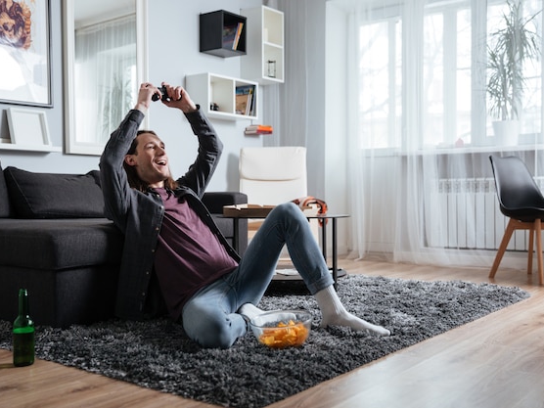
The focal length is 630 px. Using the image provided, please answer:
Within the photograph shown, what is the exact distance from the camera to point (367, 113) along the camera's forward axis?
5131 millimetres

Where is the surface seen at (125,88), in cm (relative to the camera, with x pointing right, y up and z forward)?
(-96, 76, 416)

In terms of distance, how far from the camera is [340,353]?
6.35 ft

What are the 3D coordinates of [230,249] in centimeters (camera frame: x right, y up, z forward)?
(-16, -18, 244)

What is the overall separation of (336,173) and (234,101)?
3.60 feet

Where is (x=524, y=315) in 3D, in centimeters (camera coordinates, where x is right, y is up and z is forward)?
(109, -48, 274)

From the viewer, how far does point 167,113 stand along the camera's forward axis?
15.1 feet

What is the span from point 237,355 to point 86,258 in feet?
2.67

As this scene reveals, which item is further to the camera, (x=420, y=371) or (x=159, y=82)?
(x=159, y=82)

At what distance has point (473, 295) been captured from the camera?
3.14 metres

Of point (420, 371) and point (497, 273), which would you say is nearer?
point (420, 371)

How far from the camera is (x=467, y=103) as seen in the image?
15.3ft

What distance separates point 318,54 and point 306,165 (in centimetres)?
93

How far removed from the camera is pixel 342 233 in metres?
5.36

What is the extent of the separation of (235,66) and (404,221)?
1871 mm

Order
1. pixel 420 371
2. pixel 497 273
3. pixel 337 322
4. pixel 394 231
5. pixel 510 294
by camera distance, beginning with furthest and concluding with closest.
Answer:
pixel 394 231 → pixel 497 273 → pixel 510 294 → pixel 337 322 → pixel 420 371

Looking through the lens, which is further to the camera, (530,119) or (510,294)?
(530,119)

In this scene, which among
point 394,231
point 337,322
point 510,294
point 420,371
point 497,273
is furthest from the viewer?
point 394,231

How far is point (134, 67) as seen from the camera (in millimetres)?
4247

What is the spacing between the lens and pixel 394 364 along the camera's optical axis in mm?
1916

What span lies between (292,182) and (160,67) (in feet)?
4.24

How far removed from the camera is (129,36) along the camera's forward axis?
422cm

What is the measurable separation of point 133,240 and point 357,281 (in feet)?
5.49
